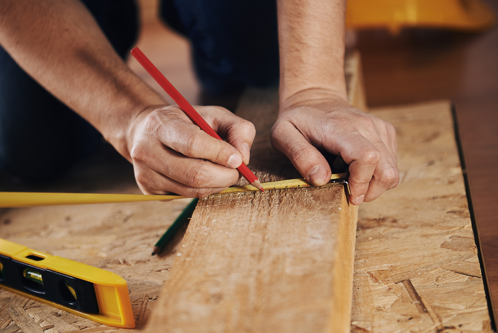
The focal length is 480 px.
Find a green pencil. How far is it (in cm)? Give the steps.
Location: (175, 227)
Endpoints: (152, 254), (197, 199)
Span in pixels = √((197 − 152)² + (254 − 199)²) = 71 px
Actual span ≈ 6.5 cm
Distance = focal length × actual span ÷ span in pixels = 480 × 6.5 ÷ 71 = 43.9 cm
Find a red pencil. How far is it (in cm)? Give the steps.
Location: (187, 108)
Endpoints: (133, 48), (264, 191)
Span in pixels = √((264 − 133)² + (191 − 48)²) = 194 px
Actual span ≈ 14.2 cm
Distance = focal length × actual span ÷ span in pixels = 480 × 14.2 ÷ 194 = 35.1 cm
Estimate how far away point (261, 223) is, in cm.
35.5
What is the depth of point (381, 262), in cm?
39.1
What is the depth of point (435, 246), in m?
0.399
